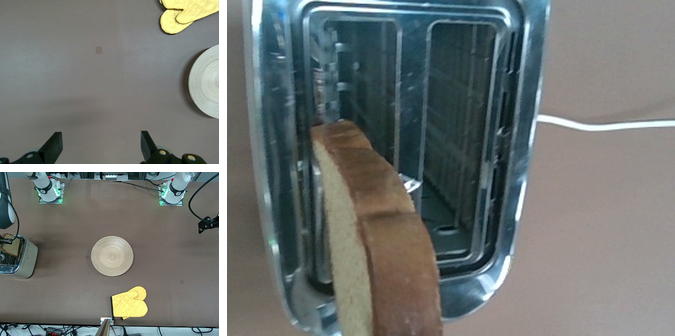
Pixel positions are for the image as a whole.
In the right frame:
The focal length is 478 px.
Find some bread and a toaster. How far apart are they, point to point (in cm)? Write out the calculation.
Bread: at (374, 275), depth ≈ 12.6 cm
Toaster: at (396, 101), depth ≈ 24.3 cm
Gap across the image ≈ 7.1 cm
Depth gap = 24.3 − 12.6 = 11.7 cm
Total distance = √(gap across the image² + depth gap²) = √(7.1² + 11.7²) = 13.7 cm
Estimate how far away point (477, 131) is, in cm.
28.3
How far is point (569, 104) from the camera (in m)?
0.492
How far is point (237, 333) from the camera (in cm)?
47.8
